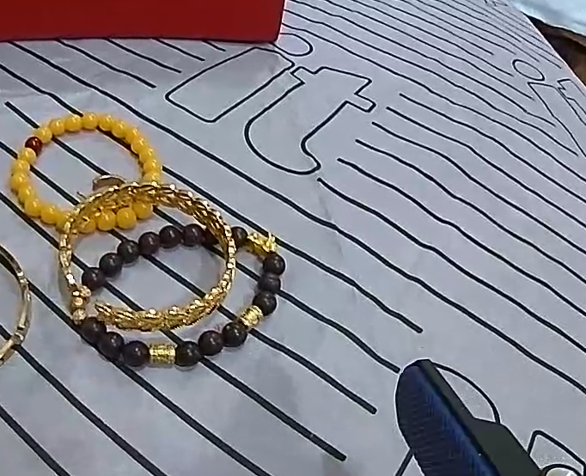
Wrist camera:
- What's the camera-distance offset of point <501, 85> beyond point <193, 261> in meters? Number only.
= 0.130
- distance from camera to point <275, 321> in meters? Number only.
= 0.176
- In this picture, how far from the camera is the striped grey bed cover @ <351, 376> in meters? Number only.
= 0.167
